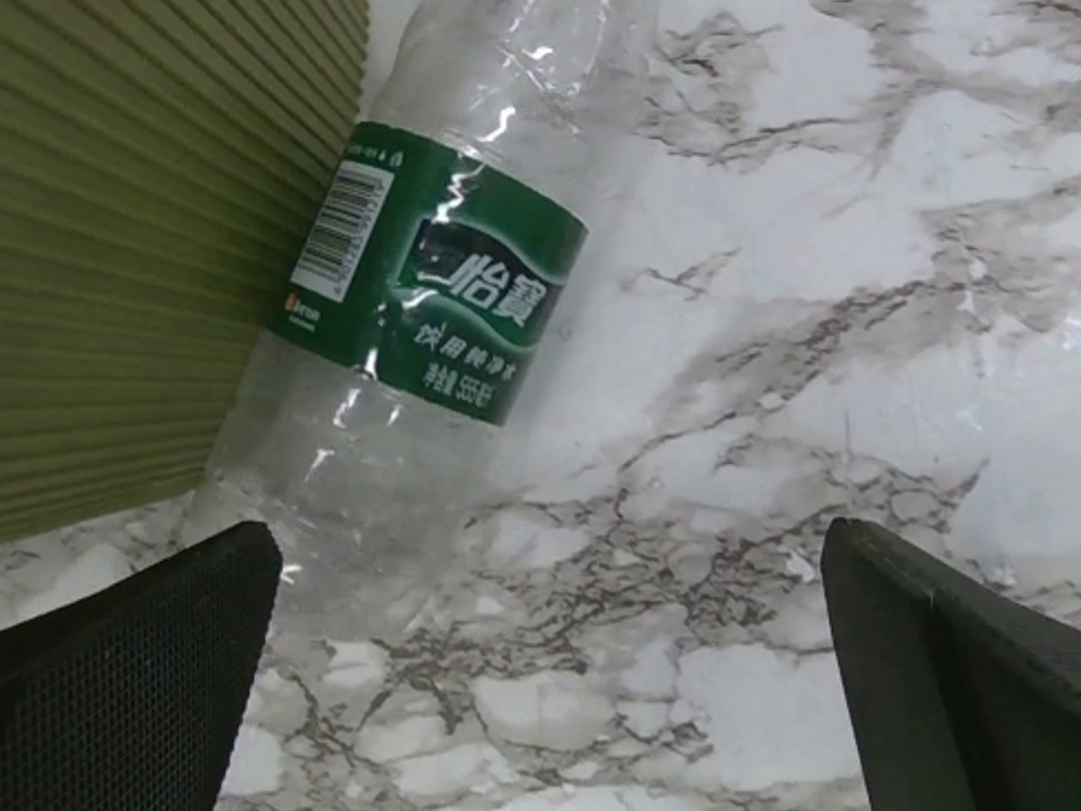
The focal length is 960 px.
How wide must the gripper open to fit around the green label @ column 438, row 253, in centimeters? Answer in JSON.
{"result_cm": 5.8}
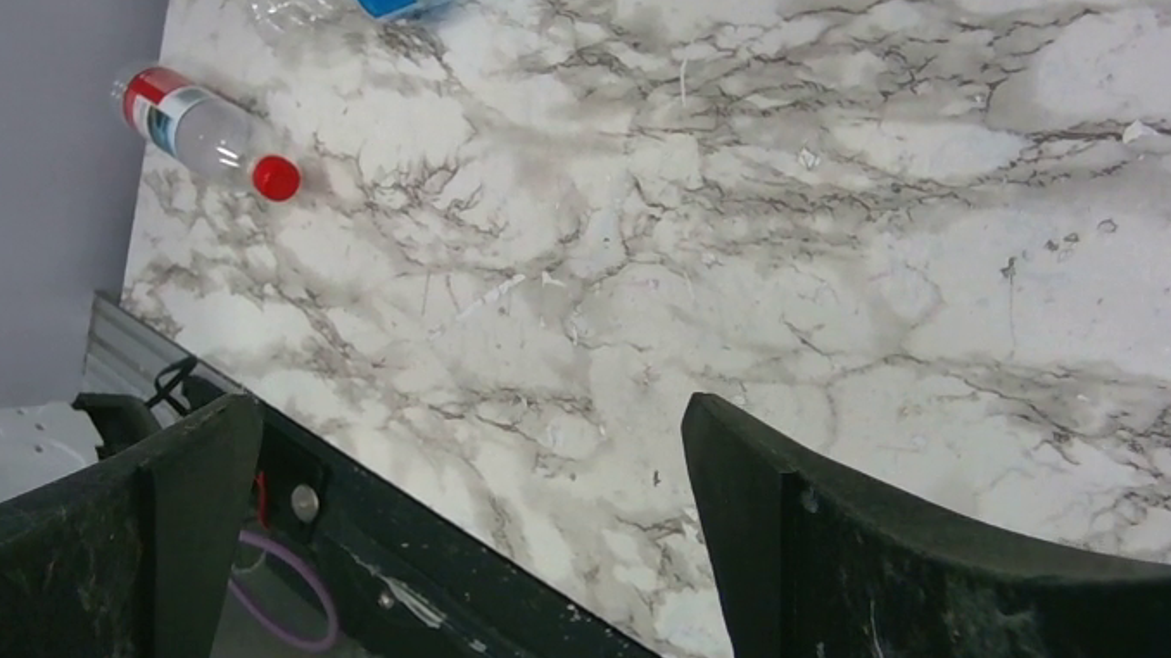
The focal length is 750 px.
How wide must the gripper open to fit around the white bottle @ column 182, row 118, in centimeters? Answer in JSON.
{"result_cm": 5.9}
